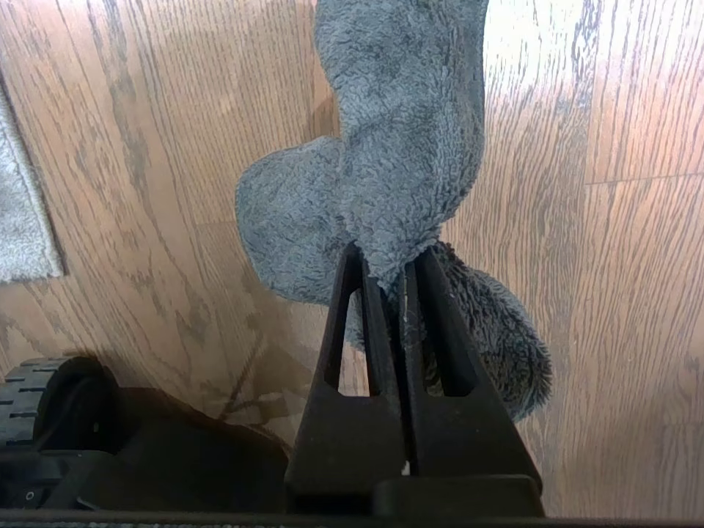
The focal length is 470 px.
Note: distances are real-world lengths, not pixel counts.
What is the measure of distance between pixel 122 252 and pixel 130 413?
213 millimetres

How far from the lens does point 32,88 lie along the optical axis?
0.418m

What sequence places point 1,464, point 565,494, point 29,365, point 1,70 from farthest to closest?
point 565,494, point 29,365, point 1,70, point 1,464

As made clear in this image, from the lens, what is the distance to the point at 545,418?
0.576m

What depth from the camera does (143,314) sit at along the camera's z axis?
51.1cm

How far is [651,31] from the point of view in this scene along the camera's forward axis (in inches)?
15.99

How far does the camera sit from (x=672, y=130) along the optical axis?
0.439 m

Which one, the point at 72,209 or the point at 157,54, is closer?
the point at 157,54

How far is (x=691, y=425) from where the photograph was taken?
579 millimetres

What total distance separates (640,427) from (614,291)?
20.3 centimetres

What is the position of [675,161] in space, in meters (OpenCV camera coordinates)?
(0.310, -0.099, 0.451)

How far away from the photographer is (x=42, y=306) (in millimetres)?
507

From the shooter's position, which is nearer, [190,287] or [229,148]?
[229,148]

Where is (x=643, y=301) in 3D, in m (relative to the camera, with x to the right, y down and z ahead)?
(0.315, 0.040, 0.510)

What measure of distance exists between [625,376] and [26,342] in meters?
0.689

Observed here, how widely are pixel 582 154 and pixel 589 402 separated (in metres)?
0.303

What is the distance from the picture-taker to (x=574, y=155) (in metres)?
0.447
